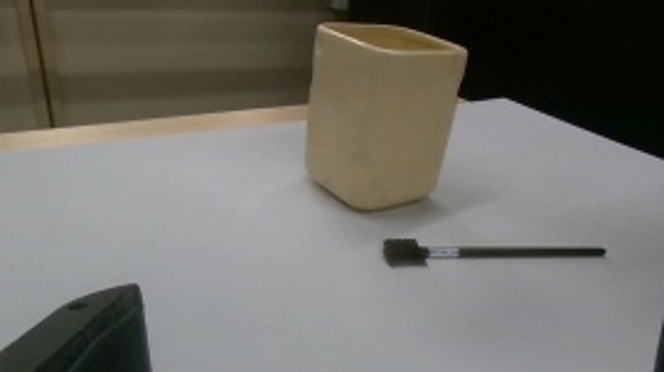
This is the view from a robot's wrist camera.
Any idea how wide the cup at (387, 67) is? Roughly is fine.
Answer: ~10 cm
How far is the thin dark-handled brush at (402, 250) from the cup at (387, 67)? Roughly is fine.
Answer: ~11 cm
